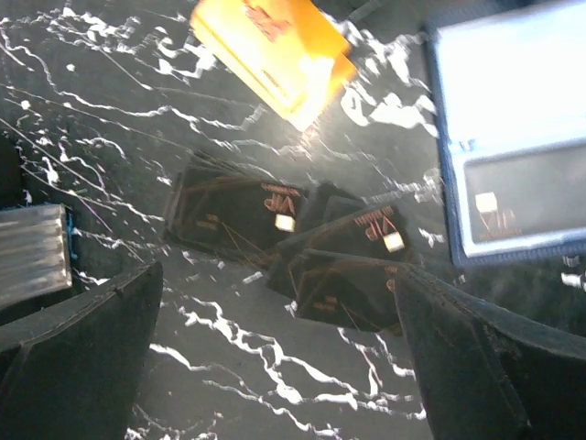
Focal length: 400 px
Excluding the object nearer the right edge of the view, which one remains, the dark card at 347,283 or the black VIP card at 547,192?
the dark card
Measuring each object's horizontal distance from the right edge of the image, which is farther, the black VIP card at 547,192 or the dark card at 347,283?
the dark card
